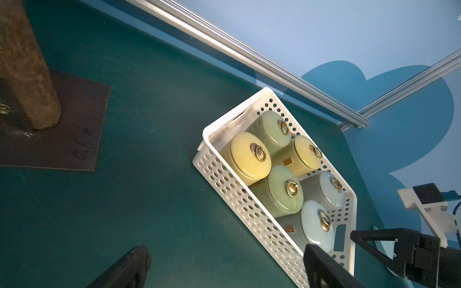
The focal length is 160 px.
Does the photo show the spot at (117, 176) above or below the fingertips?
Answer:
The spot at (117, 176) appears above the fingertips in the photo.
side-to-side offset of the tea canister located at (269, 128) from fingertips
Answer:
For the fingers to line up with the tea canister located at (269, 128), the hand should shift 8 cm right.
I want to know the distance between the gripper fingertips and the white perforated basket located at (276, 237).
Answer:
Distance from the claw tips to the white perforated basket located at (276, 237) is estimated at 19 cm.
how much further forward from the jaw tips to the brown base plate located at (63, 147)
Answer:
The brown base plate located at (63, 147) lies ahead of the gripper tips, along the gripper axis, by 12 cm.
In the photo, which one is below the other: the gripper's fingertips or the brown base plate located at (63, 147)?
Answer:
The gripper's fingertips appear below the brown base plate located at (63, 147) in the photo.
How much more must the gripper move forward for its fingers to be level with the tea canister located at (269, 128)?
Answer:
Along the gripper's pointing direction, the tea canister located at (269, 128) lies ahead of the fingertips by 22 cm.
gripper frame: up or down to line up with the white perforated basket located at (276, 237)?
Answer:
For pointing at the white perforated basket located at (276, 237), the required vertical shift in the tool frame is down.
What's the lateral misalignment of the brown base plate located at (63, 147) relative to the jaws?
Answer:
Measured left/right from the fingertips, the brown base plate located at (63, 147) sits 20 cm left.
